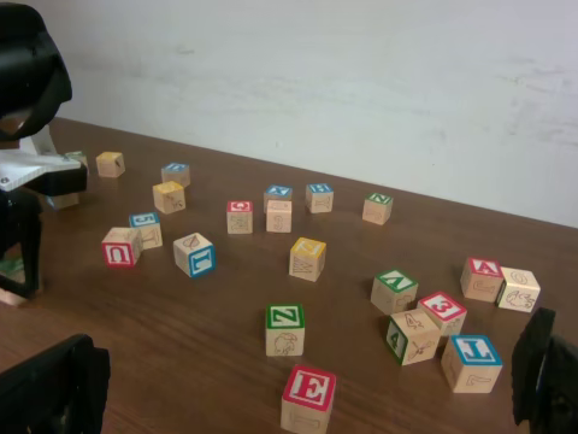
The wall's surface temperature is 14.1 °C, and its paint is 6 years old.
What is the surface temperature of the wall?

14.1 °C

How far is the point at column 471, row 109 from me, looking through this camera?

53.6 centimeters

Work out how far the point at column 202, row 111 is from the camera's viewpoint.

72.9 centimeters

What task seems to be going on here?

The robot seems to be picking up or sorting alphabet blocks.

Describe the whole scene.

Many wooden blocks with coloured letters and pictures are scattered over a dark brown surface, with a plain pale wall behind. Dark gripper fingers show at the lower left and right edges. Some black and white equipment is visible on the left side.

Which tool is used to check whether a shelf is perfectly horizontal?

A spirit level

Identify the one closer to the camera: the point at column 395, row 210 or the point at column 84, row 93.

The point at column 395, row 210

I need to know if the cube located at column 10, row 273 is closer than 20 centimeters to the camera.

No

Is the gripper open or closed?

Open

